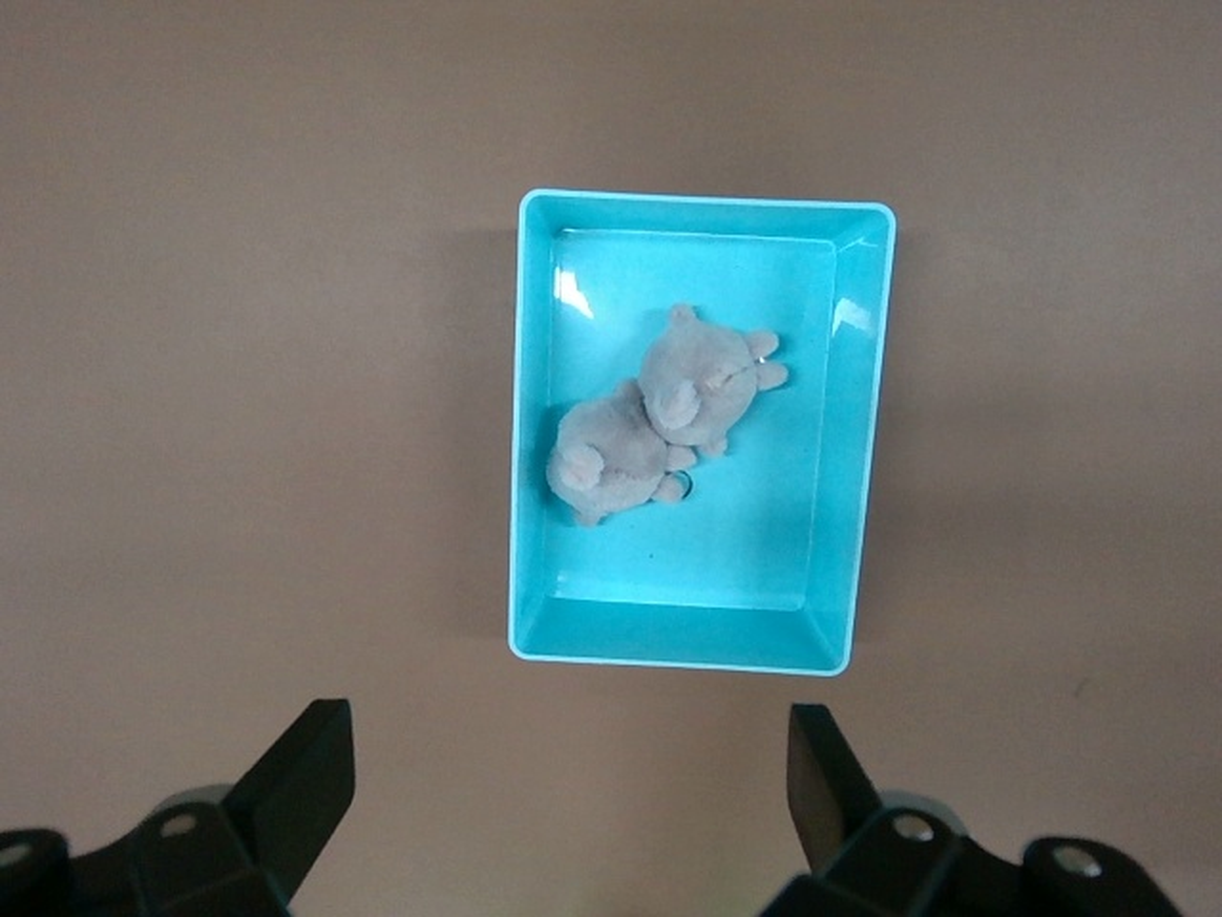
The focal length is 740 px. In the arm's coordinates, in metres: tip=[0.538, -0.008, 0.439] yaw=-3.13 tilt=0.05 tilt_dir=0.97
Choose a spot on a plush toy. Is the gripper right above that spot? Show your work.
Plush toy: at (701, 371)
Spot straight below the gripper: (619, 483)
Gap right in the picture ≈ 0.059 m
Gap up in the picture ≈ 0.079 m
Picture right, in the arm's axes = (cos(yaw), sin(yaw)) = (cos(-3.13), sin(-3.13)) = (-1.000, -0.012)
Picture up, in the arm's axes = (-sin(yaw), cos(yaw)) = (0.012, -1.000)
Move = gap right * picture right + gap up * picture up = 0.059 * (-1.000, -0.012) + 0.079 * (0.012, -1.000) = (-0.058, -0.080) m
Goal = tip + move = (0.538, -0.008) + (-0.058, -0.080) = (0.480, -0.088) m
Distance to move = sqrt((-0.058)^2 + (-0.080)^2) = 0.099 m
Lined up (within 0.02 m)? 0.099 >= 0.02, so no
